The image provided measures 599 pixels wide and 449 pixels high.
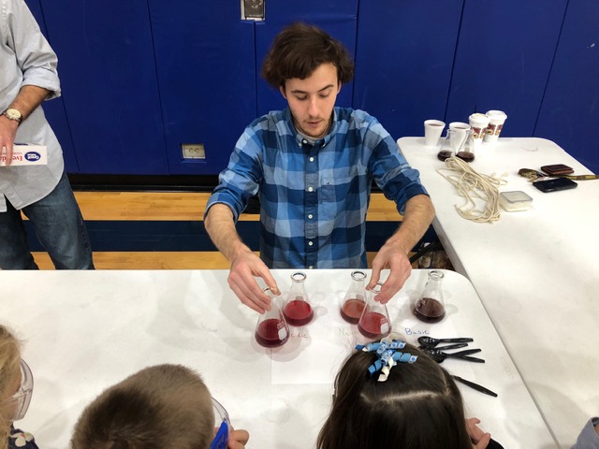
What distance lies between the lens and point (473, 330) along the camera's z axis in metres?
1.12

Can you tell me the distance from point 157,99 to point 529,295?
2.67 meters

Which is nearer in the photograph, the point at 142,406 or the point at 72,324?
the point at 142,406

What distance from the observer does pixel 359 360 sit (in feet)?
2.43

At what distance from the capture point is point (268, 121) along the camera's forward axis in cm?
151

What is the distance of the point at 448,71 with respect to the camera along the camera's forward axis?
3.02 meters

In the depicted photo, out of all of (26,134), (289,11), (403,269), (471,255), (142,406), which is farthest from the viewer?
(289,11)

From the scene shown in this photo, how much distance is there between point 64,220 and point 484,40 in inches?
107

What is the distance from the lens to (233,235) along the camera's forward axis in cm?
125

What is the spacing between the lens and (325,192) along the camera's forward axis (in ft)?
5.09

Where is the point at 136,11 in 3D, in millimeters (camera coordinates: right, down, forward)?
(-1033, -1346, 2809)

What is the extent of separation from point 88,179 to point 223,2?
1.64 meters

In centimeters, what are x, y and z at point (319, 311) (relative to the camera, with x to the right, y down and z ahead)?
(5, 23, 118)

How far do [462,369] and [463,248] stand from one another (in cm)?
52

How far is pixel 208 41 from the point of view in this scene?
2.90m

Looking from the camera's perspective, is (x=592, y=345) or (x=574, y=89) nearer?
(x=592, y=345)

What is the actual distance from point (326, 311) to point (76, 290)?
689 millimetres

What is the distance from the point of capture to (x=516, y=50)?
297 cm

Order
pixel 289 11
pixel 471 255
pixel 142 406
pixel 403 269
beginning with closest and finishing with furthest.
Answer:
pixel 142 406 < pixel 403 269 < pixel 471 255 < pixel 289 11

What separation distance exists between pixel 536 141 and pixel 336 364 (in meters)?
1.87

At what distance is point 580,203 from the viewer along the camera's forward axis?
5.67ft

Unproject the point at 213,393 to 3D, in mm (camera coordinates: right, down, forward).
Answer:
(-185, 365, 958)
